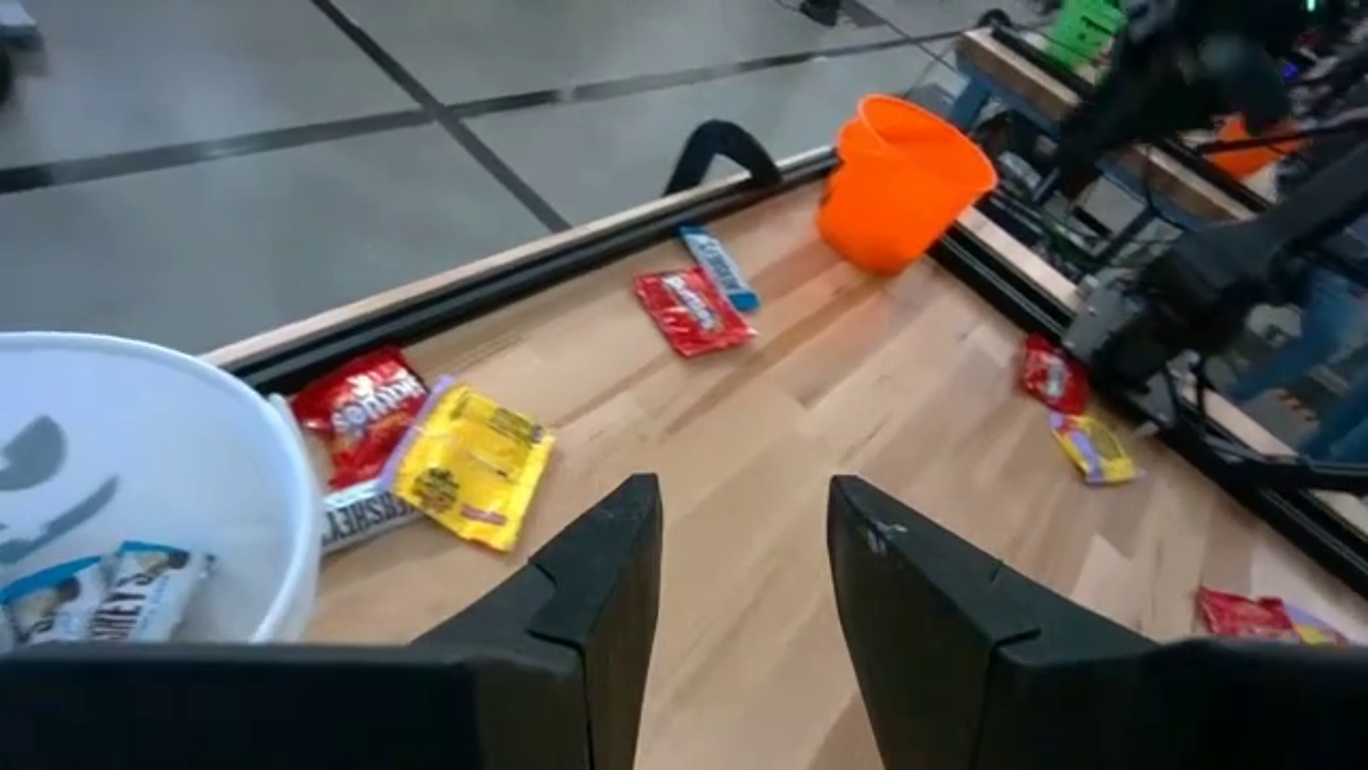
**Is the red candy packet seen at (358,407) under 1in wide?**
nope

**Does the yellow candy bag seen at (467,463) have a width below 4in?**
yep

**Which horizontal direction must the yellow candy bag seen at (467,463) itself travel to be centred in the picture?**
right

